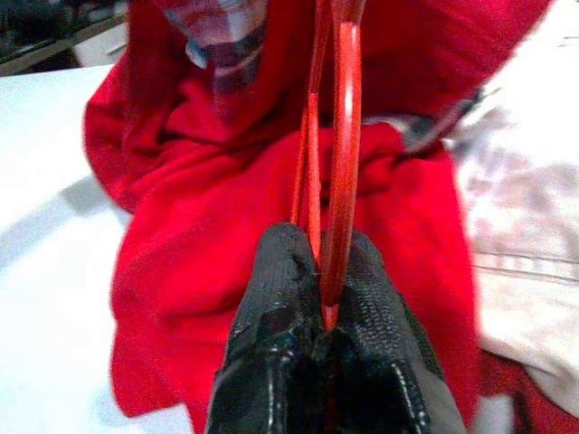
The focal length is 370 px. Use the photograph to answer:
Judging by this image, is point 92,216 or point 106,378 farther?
point 92,216

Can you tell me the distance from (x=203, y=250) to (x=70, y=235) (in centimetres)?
19.5

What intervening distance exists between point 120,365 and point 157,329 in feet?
0.112

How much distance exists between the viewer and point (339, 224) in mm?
59

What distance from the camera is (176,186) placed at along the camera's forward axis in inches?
8.72

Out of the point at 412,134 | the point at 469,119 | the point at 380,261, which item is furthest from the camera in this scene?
the point at 469,119

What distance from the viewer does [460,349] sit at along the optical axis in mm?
130

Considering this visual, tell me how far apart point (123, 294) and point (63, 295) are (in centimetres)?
10.8

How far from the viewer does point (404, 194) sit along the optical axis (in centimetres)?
16.6

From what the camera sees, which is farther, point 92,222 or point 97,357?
point 92,222

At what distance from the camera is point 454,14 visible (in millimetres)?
137

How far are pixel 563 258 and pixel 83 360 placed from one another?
0.777 ft

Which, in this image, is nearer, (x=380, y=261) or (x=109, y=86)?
(x=380, y=261)

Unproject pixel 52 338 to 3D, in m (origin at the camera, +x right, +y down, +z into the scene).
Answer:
(-0.143, 0.074, 0.222)

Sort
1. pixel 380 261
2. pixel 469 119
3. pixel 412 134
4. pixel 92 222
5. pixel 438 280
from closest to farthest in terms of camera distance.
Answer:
pixel 380 261 < pixel 438 280 < pixel 412 134 < pixel 469 119 < pixel 92 222

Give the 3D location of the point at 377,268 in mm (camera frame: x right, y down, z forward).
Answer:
(17, 10, 73)

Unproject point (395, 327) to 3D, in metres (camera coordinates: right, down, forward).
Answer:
(0.017, 0.018, 0.060)

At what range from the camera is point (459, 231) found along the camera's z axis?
15.8 cm

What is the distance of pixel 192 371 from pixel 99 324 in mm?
101

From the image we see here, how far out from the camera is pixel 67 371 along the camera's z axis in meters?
0.204

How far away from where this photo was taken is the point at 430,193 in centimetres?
16.7

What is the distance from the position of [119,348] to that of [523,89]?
259mm

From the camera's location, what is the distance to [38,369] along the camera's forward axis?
20.8 centimetres
